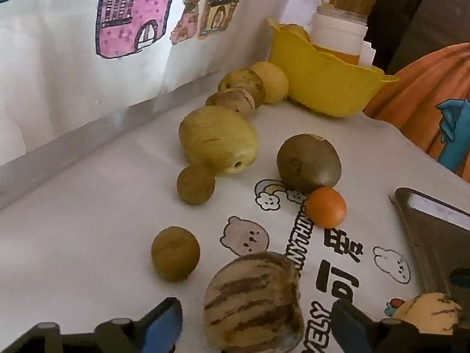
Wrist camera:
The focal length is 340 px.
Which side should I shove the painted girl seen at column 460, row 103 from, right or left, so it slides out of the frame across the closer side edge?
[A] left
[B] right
[A] left
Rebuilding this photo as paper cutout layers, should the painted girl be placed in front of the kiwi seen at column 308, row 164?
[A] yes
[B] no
[B] no
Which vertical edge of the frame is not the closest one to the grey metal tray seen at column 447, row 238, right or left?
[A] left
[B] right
[A] left
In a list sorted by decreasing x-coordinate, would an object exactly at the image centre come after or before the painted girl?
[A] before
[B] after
[B] after
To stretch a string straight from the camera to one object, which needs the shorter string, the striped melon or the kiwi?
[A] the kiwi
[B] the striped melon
[B] the striped melon
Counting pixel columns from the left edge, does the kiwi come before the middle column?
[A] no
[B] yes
[A] no
